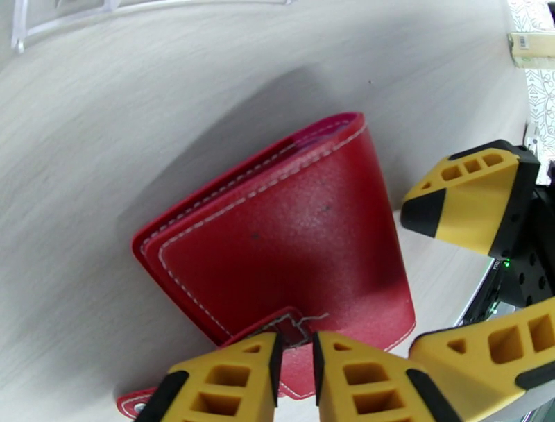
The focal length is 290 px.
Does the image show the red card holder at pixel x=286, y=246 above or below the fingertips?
above
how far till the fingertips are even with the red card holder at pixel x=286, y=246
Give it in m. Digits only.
0.008
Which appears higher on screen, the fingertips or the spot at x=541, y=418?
the fingertips
